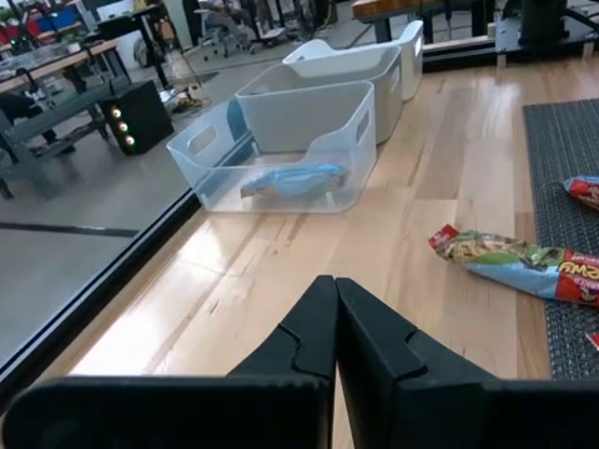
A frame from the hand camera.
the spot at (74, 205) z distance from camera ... 2.8 m
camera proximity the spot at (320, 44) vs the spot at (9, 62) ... The spot at (320, 44)
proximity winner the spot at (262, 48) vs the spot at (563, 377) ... The spot at (563, 377)
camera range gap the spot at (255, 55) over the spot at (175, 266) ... 3.4 m
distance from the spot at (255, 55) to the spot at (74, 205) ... 2.1 m
